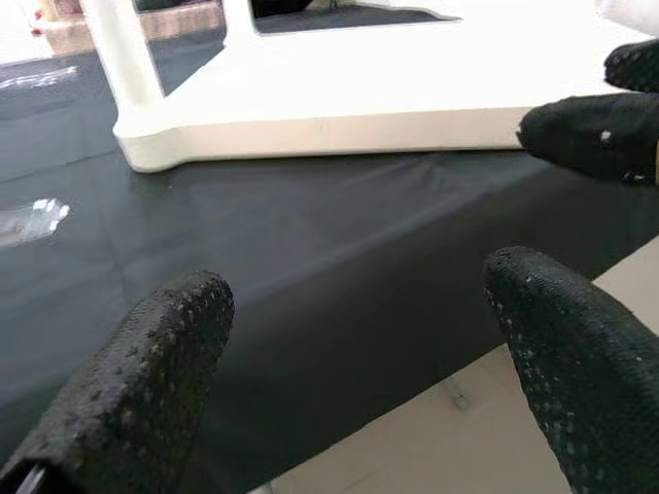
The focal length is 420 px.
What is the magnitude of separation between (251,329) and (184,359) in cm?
13.7

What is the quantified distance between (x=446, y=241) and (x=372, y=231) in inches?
1.74

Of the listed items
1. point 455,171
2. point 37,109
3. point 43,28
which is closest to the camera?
point 455,171

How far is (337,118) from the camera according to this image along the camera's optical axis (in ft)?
1.039

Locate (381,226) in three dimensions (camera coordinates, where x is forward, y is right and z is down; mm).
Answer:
(258, 30, -11)

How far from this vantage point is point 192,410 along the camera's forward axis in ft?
0.248

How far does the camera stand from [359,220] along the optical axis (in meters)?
0.266

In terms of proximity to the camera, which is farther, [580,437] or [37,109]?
[37,109]

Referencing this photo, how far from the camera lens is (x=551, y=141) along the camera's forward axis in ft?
0.530

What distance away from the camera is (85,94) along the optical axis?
559 millimetres

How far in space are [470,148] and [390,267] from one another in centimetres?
13.8

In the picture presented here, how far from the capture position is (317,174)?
320 millimetres

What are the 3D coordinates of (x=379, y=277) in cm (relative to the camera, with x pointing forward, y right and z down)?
(23.0, 2.5, 1.8)

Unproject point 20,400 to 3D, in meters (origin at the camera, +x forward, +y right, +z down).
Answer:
(0.181, -0.136, 0.068)

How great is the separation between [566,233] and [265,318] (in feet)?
0.694

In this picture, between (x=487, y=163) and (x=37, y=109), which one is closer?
(x=487, y=163)

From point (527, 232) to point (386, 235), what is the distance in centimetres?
9.4

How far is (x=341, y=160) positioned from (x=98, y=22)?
0.632ft

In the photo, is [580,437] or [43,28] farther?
[43,28]

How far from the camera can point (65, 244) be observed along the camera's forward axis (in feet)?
0.898

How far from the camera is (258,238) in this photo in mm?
261

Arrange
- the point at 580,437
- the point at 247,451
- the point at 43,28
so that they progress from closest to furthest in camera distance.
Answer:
the point at 580,437
the point at 247,451
the point at 43,28

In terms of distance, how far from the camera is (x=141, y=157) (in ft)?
1.095
